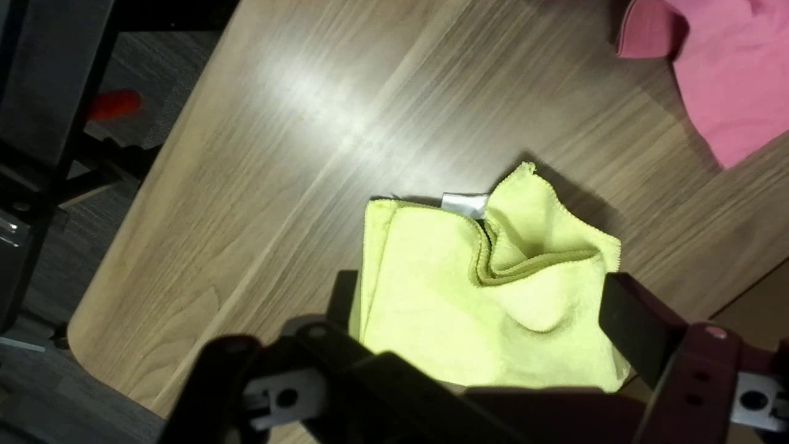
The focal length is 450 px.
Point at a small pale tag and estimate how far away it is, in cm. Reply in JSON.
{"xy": [463, 204], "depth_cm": 33.5}
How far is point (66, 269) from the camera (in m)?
1.319
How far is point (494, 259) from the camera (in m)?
0.314
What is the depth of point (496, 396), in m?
0.094
